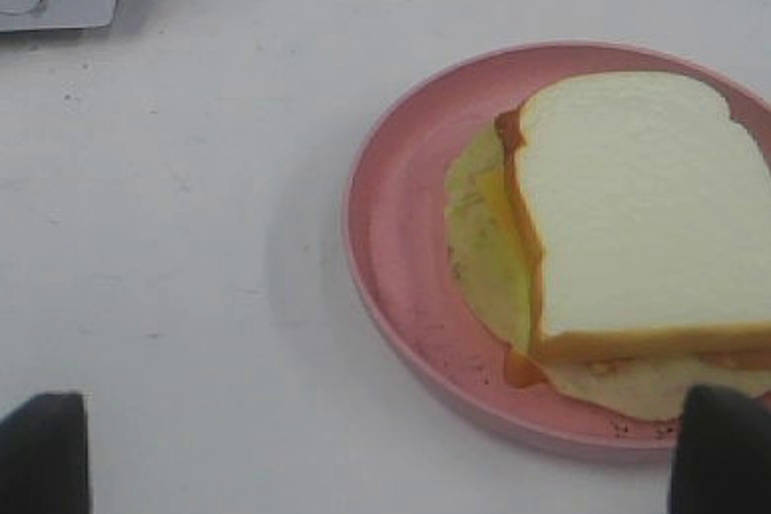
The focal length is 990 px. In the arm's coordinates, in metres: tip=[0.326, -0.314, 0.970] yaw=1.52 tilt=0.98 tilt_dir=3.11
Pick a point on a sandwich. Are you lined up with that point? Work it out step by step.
Sandwich: at (658, 230)
Spot straight below the gripper: below the picture
Offset right in the picture ~ 0.106 m
Offset up in the picture ~ 0.163 m
Picture right, in the arm's axes = (cos(yaw), sin(yaw)) = (cos(1.52), sin(1.52)) = (0.051, 0.999)
Picture up, in the arm's axes = (-sin(yaw), cos(yaw)) = (-0.999, 0.051)
Move = offset right * picture right + offset up * picture up = 0.106 * (0.051, 0.999) + 0.163 * (-0.999, 0.051) = (-0.157, 0.114) m
Target = tip + move = (0.326, -0.314) + (-0.157, 0.114) = (0.169, -0.200) m
Length of the move = sqrt((-0.157)**2 + 0.114**2) = 0.194 m
Lined up (within 0.02 m)? 0.194 >= 0.02, so no
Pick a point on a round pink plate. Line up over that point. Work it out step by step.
Round pink plate: at (393, 263)
Spot straight below the gripper: below the picture
Offset right in the picture ~ 0.007 m
Offset up in the picture ~ 0.180 m
Picture right, in the arm's axes = (cos(yaw), sin(yaw)) = (cos(1.52), sin(1.52)) = (0.051, 0.999)
Picture up, in the arm's axes = (-sin(yaw), cos(yaw)) = (-0.999, 0.051)
Move = offset right * picture right + offset up * picture up = 0.007 * (0.051, 0.999) + 0.180 * (-0.999, 0.051) = (-0.179, 0.016) m
Target = tip + move = (0.326, -0.314) + (-0.179, 0.016) = (0.147, -0.298) m
Length of the move = sqrt((-0.179)**2 + 0.016**2) = 0.180 m
Already lined up (within 0.02 m)? 0.180 >= 0.02, so no
